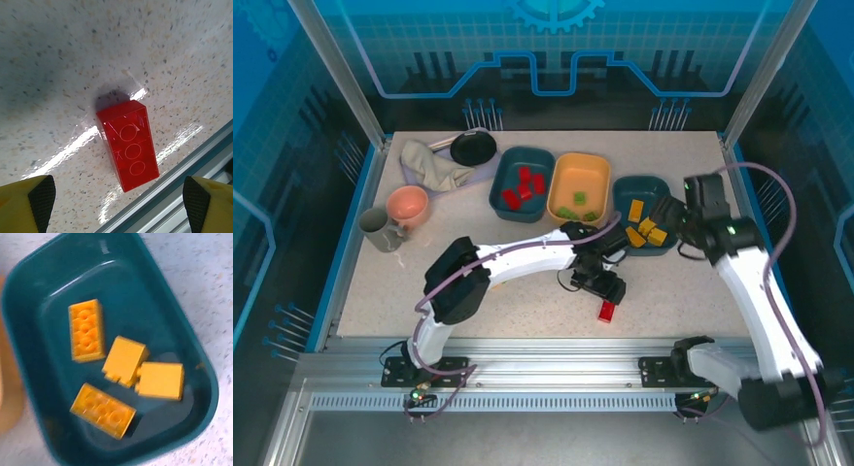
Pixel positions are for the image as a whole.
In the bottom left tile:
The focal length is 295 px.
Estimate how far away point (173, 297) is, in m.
0.26
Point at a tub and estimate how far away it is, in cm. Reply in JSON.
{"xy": [135, 290], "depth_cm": 33.8}
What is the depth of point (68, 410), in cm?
33.7
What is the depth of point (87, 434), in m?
0.33
